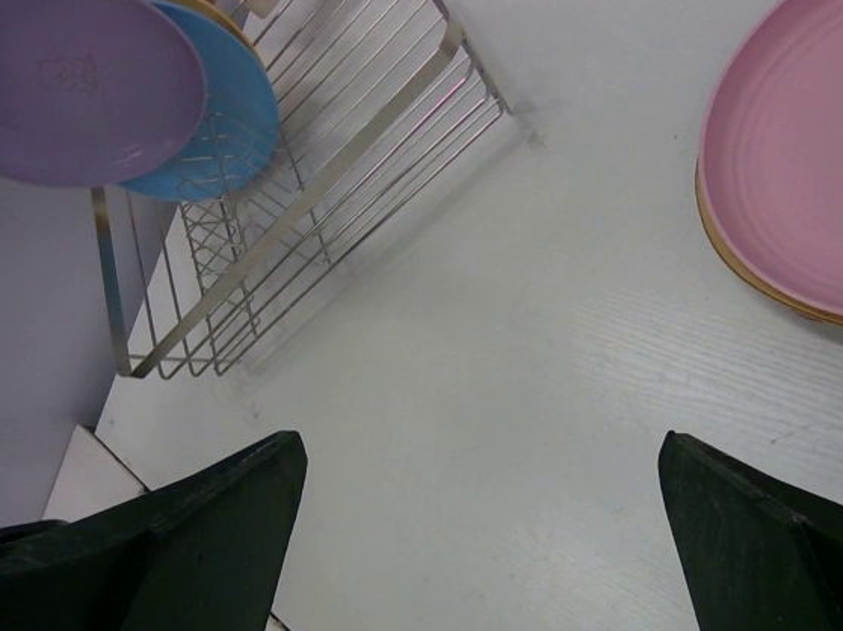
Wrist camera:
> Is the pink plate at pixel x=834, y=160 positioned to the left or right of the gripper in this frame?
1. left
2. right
2
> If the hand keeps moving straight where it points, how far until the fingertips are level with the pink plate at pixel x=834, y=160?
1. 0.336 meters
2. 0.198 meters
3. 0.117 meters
2
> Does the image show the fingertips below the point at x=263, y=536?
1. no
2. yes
1
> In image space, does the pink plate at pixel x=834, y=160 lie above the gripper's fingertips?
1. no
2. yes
2
